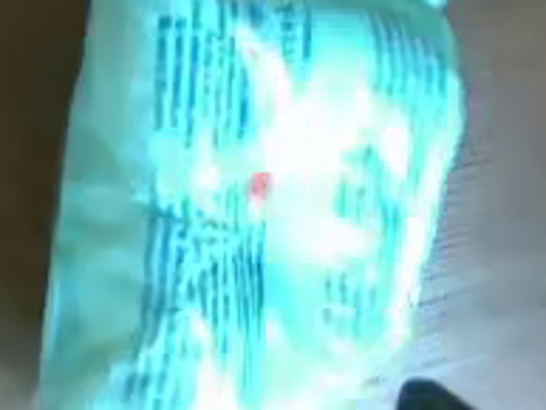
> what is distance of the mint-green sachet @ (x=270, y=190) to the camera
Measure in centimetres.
It's roughly 14.3 cm from the lens.
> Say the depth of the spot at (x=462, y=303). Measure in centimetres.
Looks like 23.1 cm.
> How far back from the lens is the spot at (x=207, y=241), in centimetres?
Its depth is about 14.1 cm.
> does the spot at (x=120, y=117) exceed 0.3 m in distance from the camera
No.
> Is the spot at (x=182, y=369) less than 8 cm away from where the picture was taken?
No.
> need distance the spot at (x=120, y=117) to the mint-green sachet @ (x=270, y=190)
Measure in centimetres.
They're about 2.5 cm apart.
